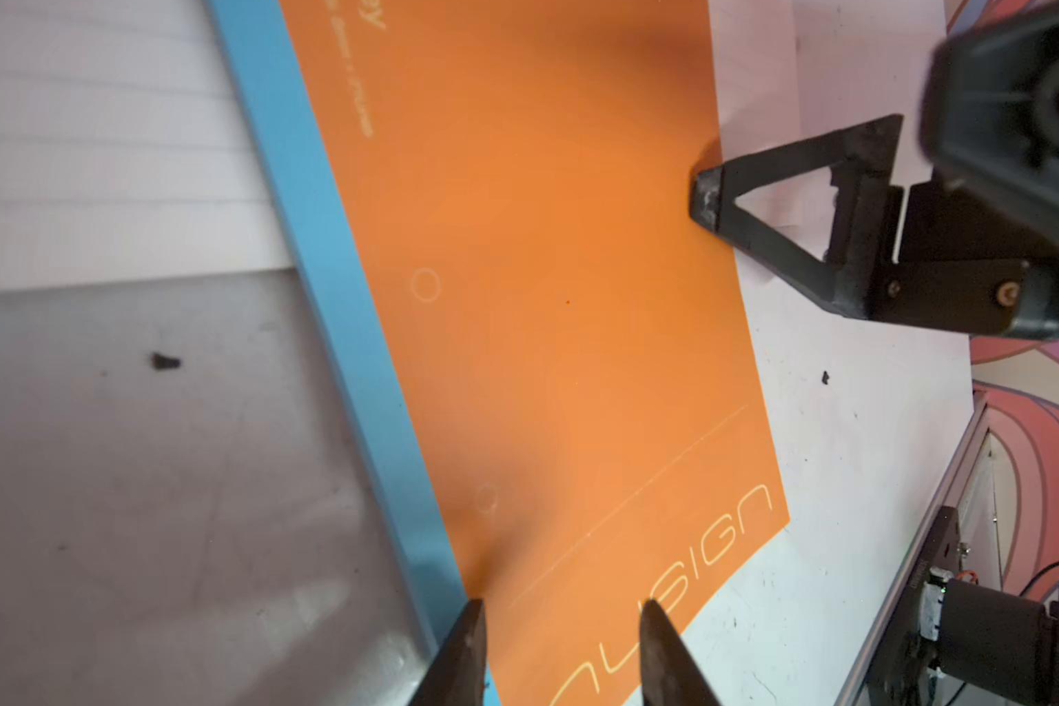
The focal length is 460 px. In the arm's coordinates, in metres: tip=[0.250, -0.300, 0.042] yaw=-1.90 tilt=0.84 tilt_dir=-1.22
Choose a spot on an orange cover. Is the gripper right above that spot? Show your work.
Orange cover: pixel (512, 94)
Where the gripper would land: (492, 584)
Error right in the picture ≈ 0.002 m
Error up in the picture ≈ 0.113 m
Picture right, in the arm's axes = (cos(yaw), sin(yaw)) = (cos(-1.90), sin(-1.90)) = (-0.323, -0.946)
Picture up, in the arm's axes = (-sin(yaw), cos(yaw)) = (0.946, -0.323)
Move = error right × picture right + error up × picture up = 0.002 × (-0.323, -0.946) + 0.113 × (0.946, -0.323) = (0.106, -0.038) m
New position = tip + move = (0.250, -0.300) + (0.106, -0.038) = (0.356, -0.338) m
Distance to move = √(0.106² + (-0.038)²) = 0.113 m
Lined up (within 0.02 m)? 0.113 ≥ 0.02, so no
